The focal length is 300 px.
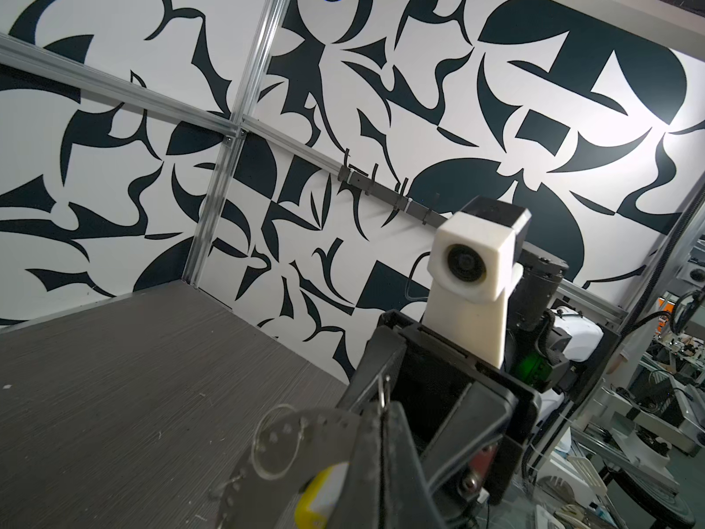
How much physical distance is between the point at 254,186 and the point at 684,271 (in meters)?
0.997

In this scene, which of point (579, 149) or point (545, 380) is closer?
point (545, 380)

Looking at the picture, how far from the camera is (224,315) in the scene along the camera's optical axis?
0.811m

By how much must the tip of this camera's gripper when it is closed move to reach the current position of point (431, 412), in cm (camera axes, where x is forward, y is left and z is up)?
(7.1, -3.7, -3.1)

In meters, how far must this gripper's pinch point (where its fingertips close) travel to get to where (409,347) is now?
0.076

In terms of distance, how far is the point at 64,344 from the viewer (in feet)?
1.867

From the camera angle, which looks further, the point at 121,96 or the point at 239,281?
the point at 239,281

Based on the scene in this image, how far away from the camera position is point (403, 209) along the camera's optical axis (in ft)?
2.244

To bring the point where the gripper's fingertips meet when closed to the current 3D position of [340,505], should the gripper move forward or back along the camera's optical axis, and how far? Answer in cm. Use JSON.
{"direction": "back", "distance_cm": 3.5}

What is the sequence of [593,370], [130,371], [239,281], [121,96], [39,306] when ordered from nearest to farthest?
[593,370], [121,96], [130,371], [39,306], [239,281]

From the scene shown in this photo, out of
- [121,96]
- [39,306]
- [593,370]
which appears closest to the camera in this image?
[593,370]

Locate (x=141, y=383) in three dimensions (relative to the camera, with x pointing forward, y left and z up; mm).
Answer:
(557, 361, -191)

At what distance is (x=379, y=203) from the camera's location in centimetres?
73.2

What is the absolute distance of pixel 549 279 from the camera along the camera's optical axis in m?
0.196

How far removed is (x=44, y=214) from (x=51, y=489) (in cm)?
39.8

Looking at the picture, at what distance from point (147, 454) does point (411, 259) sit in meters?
0.579

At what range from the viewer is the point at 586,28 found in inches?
21.32

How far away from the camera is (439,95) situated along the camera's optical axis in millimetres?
650

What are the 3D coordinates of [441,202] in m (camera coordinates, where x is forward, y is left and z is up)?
(0.685, -0.217, 0.140)

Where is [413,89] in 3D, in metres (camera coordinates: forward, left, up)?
(0.664, -0.146, 0.382)

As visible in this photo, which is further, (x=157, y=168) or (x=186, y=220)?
(x=186, y=220)

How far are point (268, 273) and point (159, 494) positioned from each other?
0.505m

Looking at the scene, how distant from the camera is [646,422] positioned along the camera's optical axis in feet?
1.956

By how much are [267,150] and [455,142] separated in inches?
19.12

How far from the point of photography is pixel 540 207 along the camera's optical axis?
0.621 m

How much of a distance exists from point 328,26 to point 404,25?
0.616 feet

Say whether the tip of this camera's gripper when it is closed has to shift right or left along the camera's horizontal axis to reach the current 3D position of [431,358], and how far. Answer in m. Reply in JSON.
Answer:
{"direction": "right", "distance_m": 0.035}
